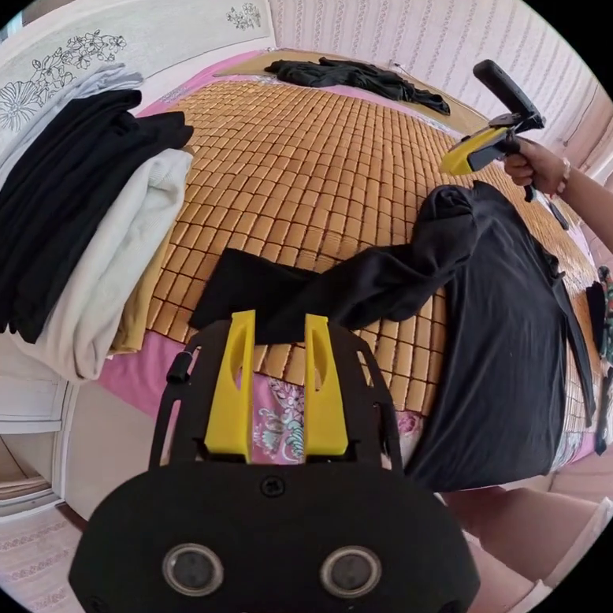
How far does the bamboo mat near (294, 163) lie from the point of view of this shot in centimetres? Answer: In camera coordinates, the bamboo mat near (294, 163) has a depth of 35.9 centimetres.
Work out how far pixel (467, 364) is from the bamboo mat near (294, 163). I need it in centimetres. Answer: Between pixel (467, 364) and the bamboo mat near (294, 163), the distance is 42.9 centimetres.
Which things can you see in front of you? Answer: I can see black garments, a pile of folded clothes, a tiled mat, a pink patterned sheet, a person's hand and two yellow-jawed grippers, one of them at the bottom of my view.
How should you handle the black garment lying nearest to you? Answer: Pinch the fabric gently by an edge, lift it slowly, and smooth out the bunched part before folding it.
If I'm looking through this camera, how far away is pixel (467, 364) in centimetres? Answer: The camera is separated from pixel (467, 364) by 25.8 centimetres.
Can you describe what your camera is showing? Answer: I see a bed topped with a tan tiled mat, with dark clothing spread out on it, a stack of folded fabric to the left, and a person's hand holding a yellow and black gripper on the right.
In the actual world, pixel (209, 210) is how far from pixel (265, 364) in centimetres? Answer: Pixel (209, 210) and pixel (265, 364) sit about 24.3 centimetres from each other.
